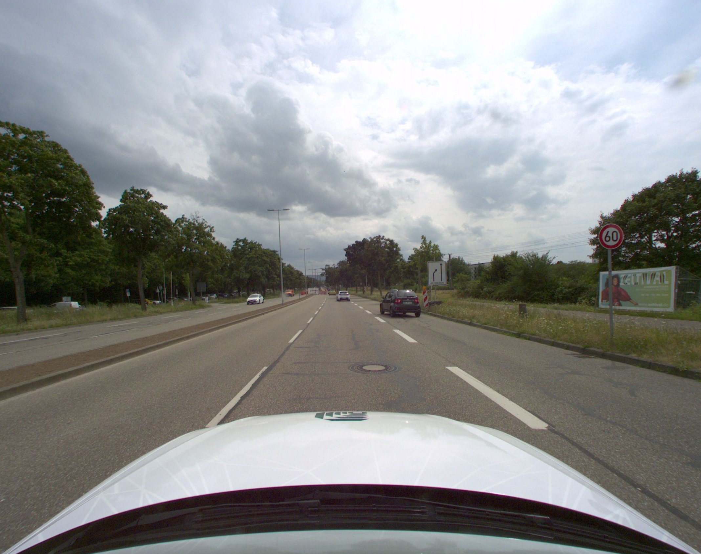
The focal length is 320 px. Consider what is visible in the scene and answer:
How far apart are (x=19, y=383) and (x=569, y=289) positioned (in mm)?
40483

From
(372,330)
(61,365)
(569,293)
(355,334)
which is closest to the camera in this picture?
(61,365)

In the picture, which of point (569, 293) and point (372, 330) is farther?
point (569, 293)

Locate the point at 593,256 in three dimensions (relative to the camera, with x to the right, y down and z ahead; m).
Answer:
(25.02, -2.01, 34.27)

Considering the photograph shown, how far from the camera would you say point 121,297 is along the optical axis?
57266 millimetres

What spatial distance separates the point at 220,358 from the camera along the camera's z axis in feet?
24.2

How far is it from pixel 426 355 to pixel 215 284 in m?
67.5

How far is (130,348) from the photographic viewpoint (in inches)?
318

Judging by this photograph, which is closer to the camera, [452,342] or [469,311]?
[452,342]

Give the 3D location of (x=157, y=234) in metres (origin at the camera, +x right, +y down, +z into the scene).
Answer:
(-18.77, -4.07, 30.29)

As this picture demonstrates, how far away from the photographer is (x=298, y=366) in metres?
6.68

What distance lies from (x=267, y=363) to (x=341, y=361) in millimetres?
1612

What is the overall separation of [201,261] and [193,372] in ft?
130

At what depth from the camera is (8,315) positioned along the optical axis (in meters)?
22.0

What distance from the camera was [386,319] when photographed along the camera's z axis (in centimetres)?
1691

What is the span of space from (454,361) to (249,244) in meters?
75.4

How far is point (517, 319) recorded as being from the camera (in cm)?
1141

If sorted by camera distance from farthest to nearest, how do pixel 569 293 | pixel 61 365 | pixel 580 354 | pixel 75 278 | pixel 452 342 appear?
pixel 75 278 > pixel 569 293 > pixel 452 342 > pixel 580 354 > pixel 61 365

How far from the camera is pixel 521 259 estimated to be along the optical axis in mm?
39209

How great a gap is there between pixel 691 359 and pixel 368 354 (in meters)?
6.13

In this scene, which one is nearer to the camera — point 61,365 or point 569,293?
point 61,365

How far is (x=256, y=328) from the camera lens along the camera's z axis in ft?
44.5

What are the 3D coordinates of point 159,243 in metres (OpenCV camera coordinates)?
(-17.21, -2.96, 27.98)
